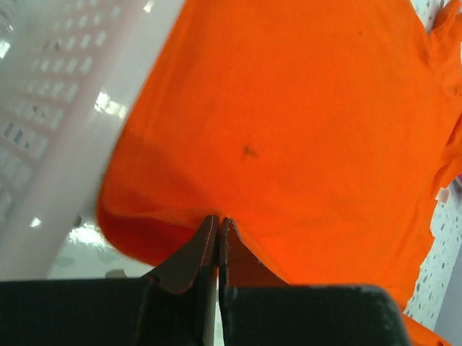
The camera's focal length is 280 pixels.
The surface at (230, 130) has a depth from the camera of 8.9 in.
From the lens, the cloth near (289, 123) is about 10.4 in away.
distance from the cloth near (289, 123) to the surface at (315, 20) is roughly 3.9 in
